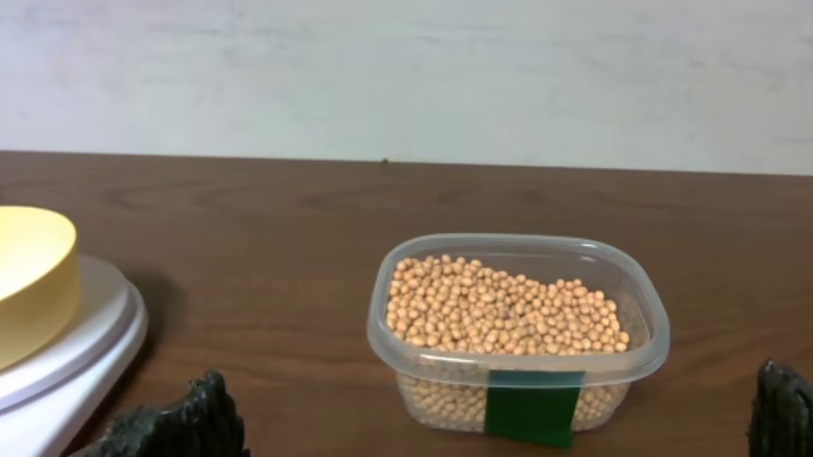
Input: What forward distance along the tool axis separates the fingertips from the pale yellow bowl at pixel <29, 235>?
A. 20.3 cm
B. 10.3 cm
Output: A
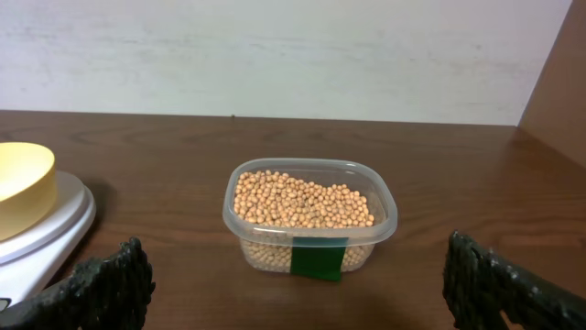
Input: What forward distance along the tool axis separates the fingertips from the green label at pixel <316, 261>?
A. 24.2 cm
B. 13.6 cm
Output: B
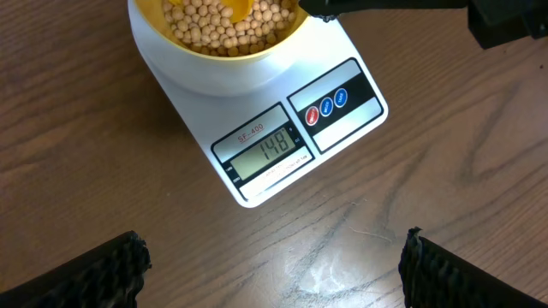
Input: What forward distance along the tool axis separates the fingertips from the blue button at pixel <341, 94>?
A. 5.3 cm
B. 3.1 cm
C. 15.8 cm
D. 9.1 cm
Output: C
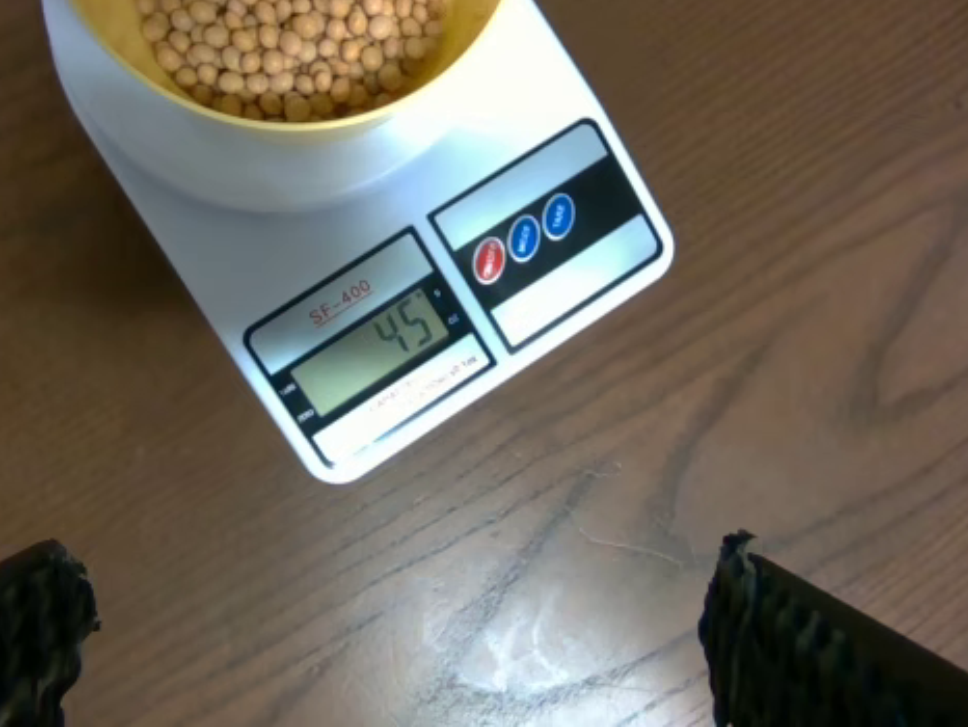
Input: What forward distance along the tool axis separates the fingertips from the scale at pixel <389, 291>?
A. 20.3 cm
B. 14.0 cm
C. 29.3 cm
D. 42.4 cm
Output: B
